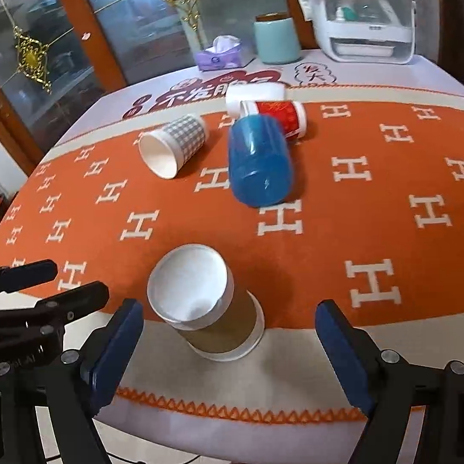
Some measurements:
Ignore everything else; how wide is the blue plastic cup (meters)? Round it. Leave out the unit. 0.07
Is the blue plastic cup farther from the camera than the teal canister, or is it the other way around? teal canister
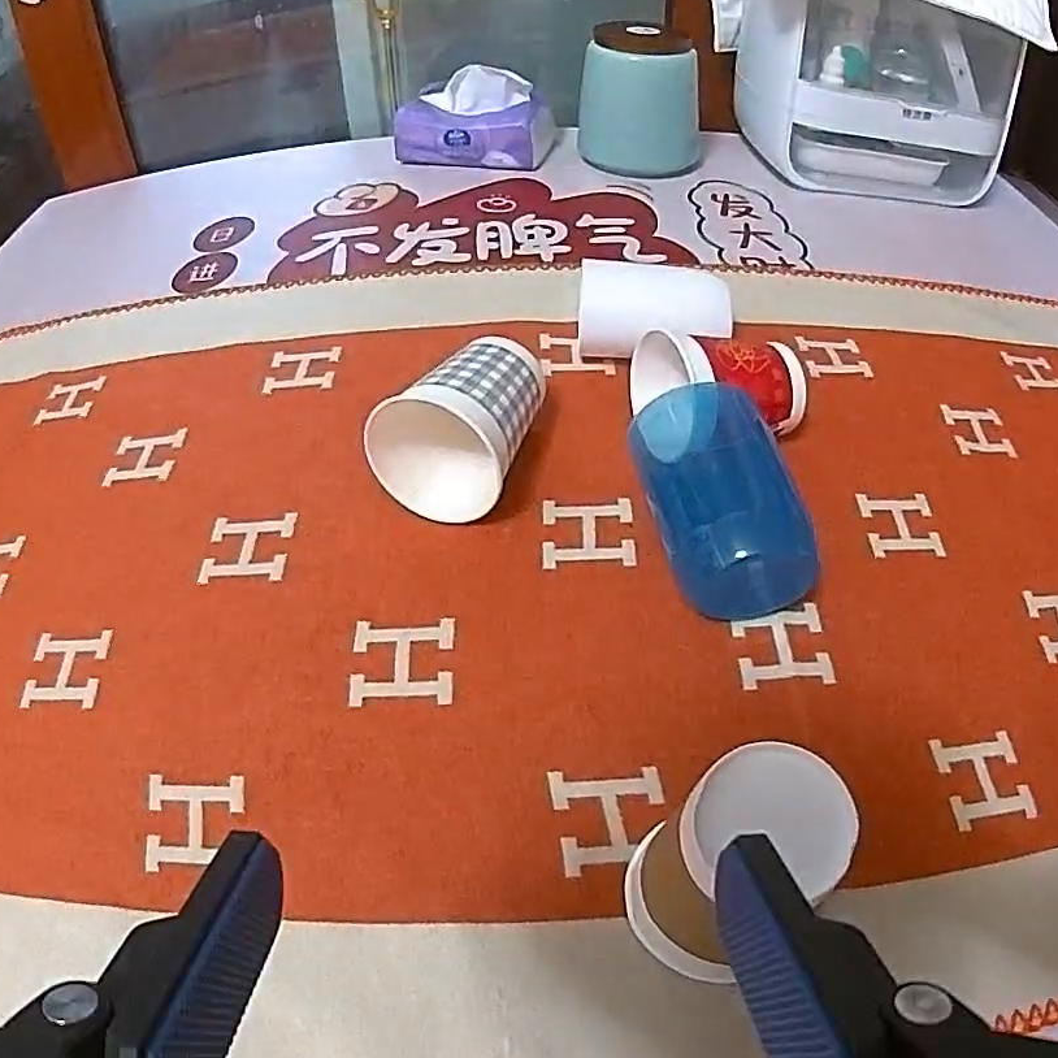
Ignore everything else; how wide is the white cup at <439, 446> (meters)? Round it. Leave out the unit. 0.06
Is the blue plastic cup at <720, 493> farther from the camera than the teal canister at <641, 130>, or is it the other way around? teal canister
